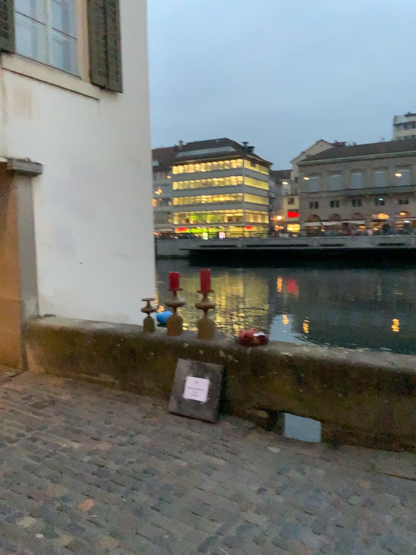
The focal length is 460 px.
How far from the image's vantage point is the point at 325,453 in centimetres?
313

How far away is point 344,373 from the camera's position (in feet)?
10.8

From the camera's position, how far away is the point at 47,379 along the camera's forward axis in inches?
183

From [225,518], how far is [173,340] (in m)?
1.93

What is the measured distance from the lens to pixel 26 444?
3.20 m

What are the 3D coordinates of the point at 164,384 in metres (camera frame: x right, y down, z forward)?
(-0.38, 1.00, 4.11)

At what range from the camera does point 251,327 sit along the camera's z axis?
3930mm

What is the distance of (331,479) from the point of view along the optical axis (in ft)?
9.10

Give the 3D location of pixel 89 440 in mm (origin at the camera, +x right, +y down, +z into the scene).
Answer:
(-847, 1207, 3283)

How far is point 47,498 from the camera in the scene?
251cm

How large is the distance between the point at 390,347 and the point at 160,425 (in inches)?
73.9

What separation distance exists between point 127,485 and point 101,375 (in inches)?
75.3

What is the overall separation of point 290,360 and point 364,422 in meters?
0.67

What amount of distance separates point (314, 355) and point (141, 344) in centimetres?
162

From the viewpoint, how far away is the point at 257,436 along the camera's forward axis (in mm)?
3436

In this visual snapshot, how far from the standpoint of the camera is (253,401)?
368 centimetres

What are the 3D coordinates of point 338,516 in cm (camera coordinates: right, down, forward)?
(67, 126, 236)
